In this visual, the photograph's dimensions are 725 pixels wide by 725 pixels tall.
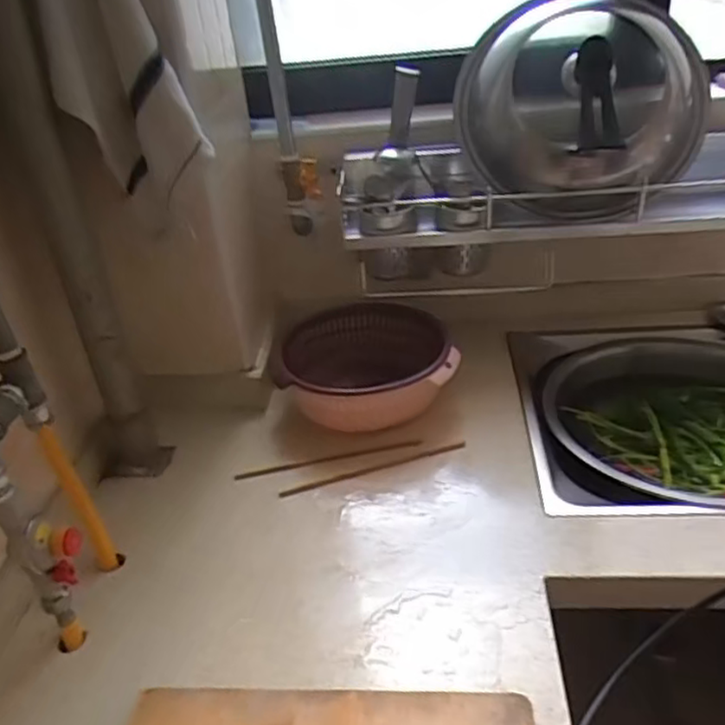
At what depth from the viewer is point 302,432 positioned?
2.923 ft

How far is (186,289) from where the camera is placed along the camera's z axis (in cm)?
91.3

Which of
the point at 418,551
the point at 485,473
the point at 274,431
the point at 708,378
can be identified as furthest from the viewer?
the point at 708,378

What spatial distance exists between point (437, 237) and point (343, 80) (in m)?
0.266

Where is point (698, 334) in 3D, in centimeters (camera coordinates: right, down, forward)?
(51.5, -4.3, 103.3)

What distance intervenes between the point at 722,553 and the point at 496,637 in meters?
0.250

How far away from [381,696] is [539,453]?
15.06 inches

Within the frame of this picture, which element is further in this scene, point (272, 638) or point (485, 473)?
point (485, 473)

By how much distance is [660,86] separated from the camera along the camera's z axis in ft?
3.045

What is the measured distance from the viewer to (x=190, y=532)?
30.37 inches

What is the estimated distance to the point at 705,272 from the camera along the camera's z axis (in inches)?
41.61

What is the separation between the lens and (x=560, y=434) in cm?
87.4

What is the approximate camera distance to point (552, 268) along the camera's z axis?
3.173 ft

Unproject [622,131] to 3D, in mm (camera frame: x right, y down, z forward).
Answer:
(383, -340, 994)

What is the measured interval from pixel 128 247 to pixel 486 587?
0.577m

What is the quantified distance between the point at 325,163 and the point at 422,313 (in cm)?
26.6

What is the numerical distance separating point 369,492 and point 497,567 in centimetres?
17.6

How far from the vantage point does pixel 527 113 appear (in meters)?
0.960

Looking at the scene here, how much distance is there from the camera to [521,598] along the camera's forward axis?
0.647m

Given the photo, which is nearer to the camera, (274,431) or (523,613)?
(523,613)

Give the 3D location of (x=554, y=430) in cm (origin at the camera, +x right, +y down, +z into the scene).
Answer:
(25.1, 8.9, 88.0)

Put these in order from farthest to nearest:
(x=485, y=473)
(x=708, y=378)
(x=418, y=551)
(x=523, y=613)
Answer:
(x=708, y=378), (x=485, y=473), (x=418, y=551), (x=523, y=613)

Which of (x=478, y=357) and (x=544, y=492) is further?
(x=478, y=357)
